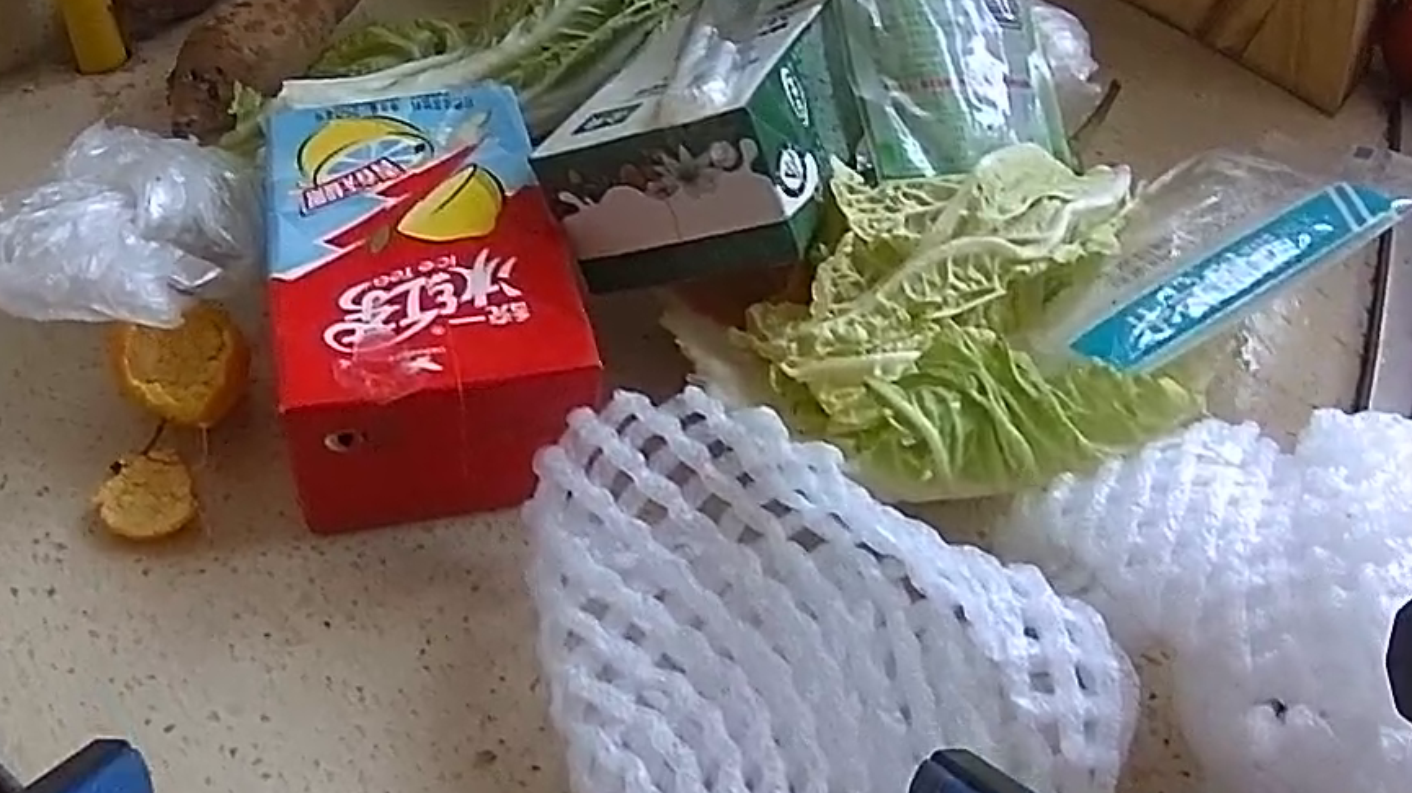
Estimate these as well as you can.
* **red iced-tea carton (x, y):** 413,305
